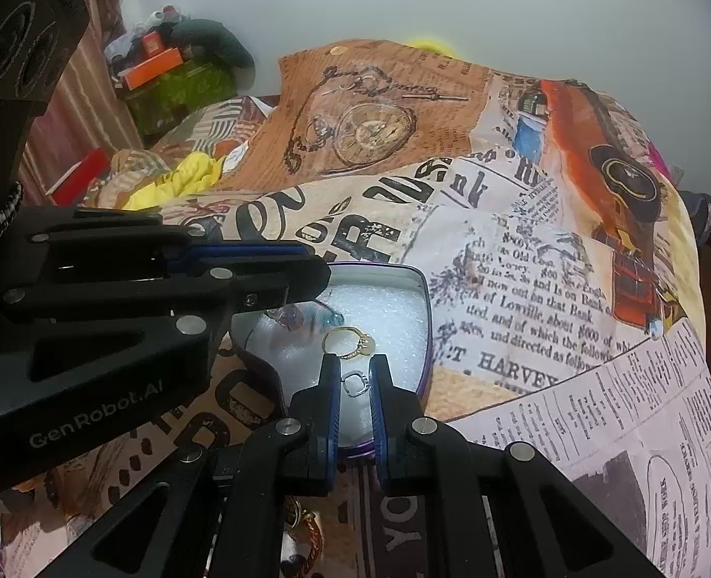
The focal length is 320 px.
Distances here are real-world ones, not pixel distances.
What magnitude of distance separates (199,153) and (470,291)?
58.3 cm

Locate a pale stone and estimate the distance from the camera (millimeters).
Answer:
(366, 345), 147 millimeters

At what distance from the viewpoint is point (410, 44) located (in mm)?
978

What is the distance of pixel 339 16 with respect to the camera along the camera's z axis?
0.960 m

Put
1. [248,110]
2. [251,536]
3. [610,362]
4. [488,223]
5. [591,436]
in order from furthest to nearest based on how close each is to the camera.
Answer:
[248,110]
[488,223]
[610,362]
[591,436]
[251,536]

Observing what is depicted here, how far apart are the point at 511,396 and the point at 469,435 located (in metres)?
0.030

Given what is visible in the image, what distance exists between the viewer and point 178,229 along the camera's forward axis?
0.107 m

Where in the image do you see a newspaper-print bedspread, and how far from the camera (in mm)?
[539, 307], 168 mm

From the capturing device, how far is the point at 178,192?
1.526ft

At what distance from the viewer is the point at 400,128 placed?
421mm

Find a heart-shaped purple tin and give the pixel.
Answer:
[423,338]

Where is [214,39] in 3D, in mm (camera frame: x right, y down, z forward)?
(-645, -1159, 1021)

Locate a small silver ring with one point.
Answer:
(355,384)

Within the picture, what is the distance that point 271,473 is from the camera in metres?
0.061

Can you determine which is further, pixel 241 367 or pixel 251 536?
pixel 241 367

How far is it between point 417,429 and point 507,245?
0.537 ft

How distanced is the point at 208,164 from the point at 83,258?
1.765ft

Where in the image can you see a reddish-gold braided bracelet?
(308, 538)

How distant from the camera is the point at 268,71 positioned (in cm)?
128.3

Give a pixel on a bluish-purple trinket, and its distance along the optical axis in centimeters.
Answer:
(299, 317), 15.9 centimeters

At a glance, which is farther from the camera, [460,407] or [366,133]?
[366,133]

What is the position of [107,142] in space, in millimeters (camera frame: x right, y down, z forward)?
(-1321, -779, 1168)

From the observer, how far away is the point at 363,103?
44.4 cm
